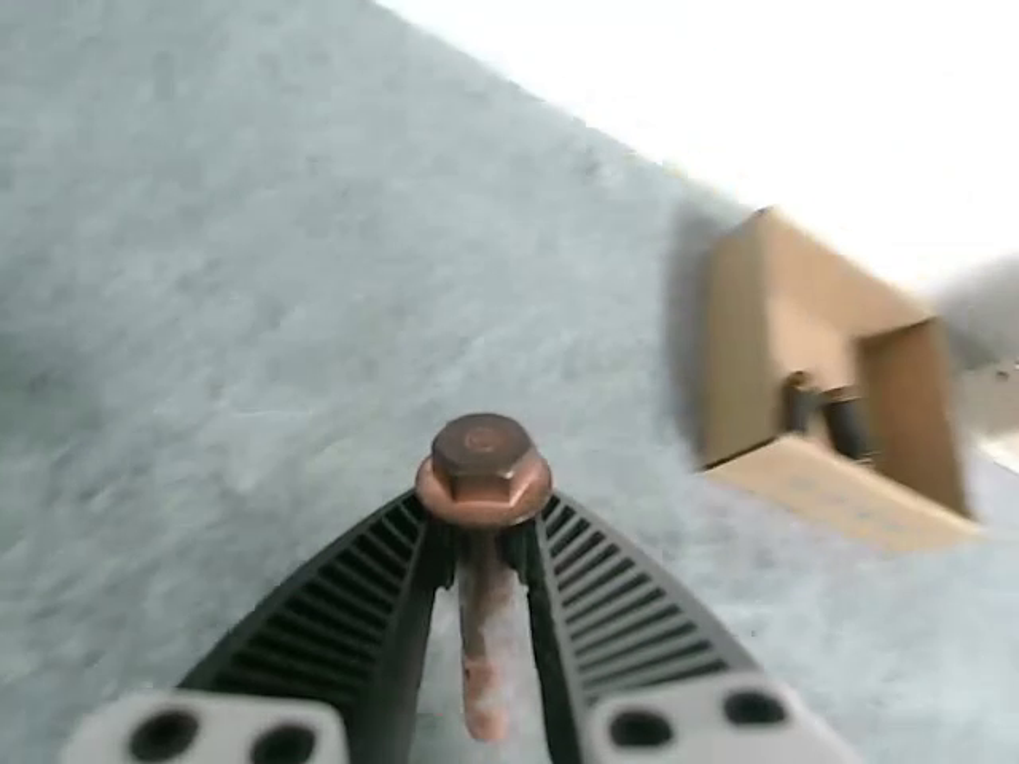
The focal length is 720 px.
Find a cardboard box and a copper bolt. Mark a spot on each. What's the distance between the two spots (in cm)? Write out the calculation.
Cardboard box: pixel (790, 306), depth ≈ 46.7 cm
Copper bolt: pixel (486, 478), depth ≈ 11.3 cm
Gap across the image ≈ 19.6 cm
Depth gap = 46.7 − 11.3 = 35.4 cm
Distance = √(gap across the image² + depth gap²) = √(19.6² + 35.4²) = 40.5 cm
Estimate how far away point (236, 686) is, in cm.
8.1
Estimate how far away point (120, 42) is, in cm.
29.7
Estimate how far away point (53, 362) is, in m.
0.235
